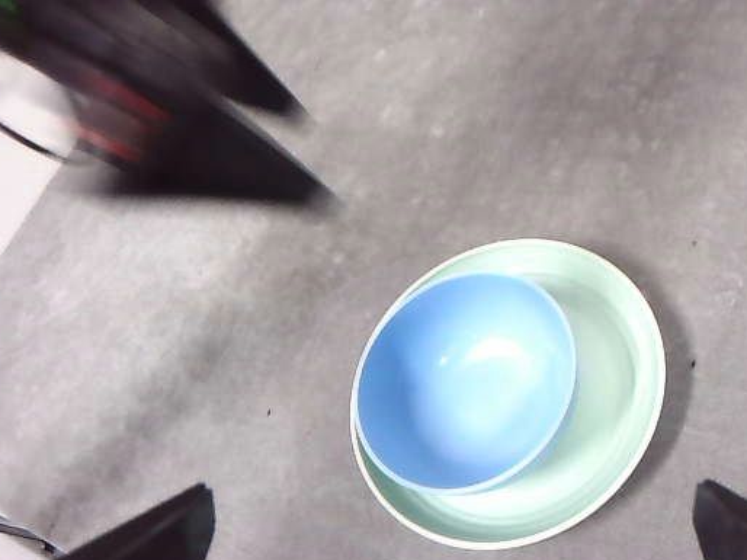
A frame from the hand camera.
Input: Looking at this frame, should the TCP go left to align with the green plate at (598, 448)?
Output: no
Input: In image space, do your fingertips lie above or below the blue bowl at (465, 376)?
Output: The fingertips appear below the blue bowl at (465, 376) in the picture.
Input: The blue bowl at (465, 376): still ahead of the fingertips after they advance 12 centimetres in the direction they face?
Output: yes
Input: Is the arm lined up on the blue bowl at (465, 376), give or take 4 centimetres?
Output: no
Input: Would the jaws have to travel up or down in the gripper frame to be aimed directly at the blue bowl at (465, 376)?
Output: Move the gripper down.
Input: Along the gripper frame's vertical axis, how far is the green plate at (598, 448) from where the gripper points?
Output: It's 11.7 centimetres down in the gripper's frame.
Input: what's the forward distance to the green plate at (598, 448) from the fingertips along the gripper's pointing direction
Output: Around 22.1 centimetres forward.
